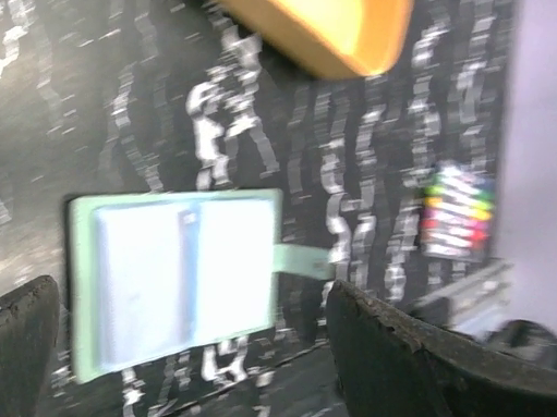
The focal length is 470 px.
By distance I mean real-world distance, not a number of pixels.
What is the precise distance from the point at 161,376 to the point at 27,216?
139 millimetres

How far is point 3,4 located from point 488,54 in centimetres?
57.1

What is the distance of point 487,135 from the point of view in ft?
2.141

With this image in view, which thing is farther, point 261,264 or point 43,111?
point 261,264

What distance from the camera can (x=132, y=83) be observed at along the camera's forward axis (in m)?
0.260

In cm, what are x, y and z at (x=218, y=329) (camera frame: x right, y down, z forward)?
(-4.1, 8.2, 31.2)

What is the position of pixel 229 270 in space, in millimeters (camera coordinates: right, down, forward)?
(-33, 42, 315)

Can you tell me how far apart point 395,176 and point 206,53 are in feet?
0.842

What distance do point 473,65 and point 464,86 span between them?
33 mm

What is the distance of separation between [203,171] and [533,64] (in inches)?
22.20

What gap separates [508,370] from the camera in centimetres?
8.3

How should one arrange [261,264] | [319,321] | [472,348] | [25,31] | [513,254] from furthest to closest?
[513,254] → [319,321] → [261,264] → [25,31] → [472,348]

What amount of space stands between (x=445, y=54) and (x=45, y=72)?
0.440 meters

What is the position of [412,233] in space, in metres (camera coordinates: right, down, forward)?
(0.140, 0.028, 0.532)

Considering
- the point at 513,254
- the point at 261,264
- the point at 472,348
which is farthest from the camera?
the point at 513,254

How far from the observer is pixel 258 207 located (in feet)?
1.084

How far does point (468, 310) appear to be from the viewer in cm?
67.1

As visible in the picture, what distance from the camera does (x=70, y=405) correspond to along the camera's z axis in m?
0.247

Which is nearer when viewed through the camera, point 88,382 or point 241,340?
point 88,382

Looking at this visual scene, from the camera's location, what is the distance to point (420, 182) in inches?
20.84

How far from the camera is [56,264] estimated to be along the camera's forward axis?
234 millimetres

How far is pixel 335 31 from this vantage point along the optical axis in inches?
15.00

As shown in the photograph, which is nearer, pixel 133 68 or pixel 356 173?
pixel 133 68
